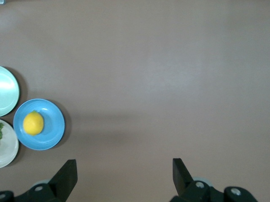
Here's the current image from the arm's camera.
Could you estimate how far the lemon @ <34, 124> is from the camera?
58.1 cm
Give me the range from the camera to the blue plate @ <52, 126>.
62.7 cm
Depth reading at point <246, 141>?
60.1 cm
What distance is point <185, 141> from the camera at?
61.3 cm
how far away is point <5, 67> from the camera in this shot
62.5 cm
